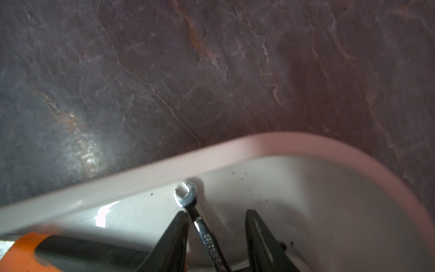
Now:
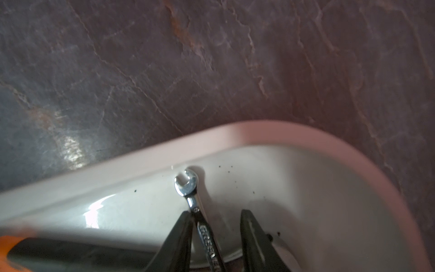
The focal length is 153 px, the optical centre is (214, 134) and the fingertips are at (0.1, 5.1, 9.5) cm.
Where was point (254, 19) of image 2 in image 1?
[269, 30]
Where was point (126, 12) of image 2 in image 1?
[147, 24]
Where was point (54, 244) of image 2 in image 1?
[75, 243]
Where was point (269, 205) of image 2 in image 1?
[282, 212]
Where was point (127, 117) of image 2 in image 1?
[145, 123]
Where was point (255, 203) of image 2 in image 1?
[268, 210]
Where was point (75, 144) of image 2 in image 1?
[97, 148]
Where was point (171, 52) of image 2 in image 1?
[188, 61]
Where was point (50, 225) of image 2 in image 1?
[72, 223]
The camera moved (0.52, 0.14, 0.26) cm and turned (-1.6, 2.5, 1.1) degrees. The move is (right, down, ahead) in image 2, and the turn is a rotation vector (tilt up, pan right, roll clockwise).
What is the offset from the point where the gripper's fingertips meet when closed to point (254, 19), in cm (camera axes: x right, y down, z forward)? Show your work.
Match in image 1: (269, 30)
Lens distortion: small
Corrected for the turn = (269, 30) rotated by (1.6, -2.5, -1.1) degrees = (261, 24)
Shift in x = 261 - 254 = 7 px, too small to triangulate
Depth by eye ≈ 11.1 cm
Right of the camera ≈ 2.9 cm
Down from the camera ≈ -7.8 cm
From the fingertips = (right, down, depth) - fingertips = (2.9, -7.8, 11.1) - (0.1, 5.1, 9.5) = (2.8, -12.9, 1.6) cm
Between the fingers? no
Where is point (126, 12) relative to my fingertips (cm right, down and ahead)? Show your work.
Match in image 1: (147, 24)
Lens distortion: small
Corrected for the turn = (147, 24) rotated by (1.6, -2.5, -1.1) degrees = (135, 16)
Shift in x = 135 - 126 = 9 px, too small to triangulate
Depth by eye ≈ 10.0 cm
Right of the camera ≈ -5.8 cm
Down from the camera ≈ -7.5 cm
From the fingertips = (right, down, depth) - fingertips = (-5.8, -7.5, 10.0) - (0.1, 5.1, 9.5) = (-5.9, -12.6, 0.5) cm
Between the fingers? no
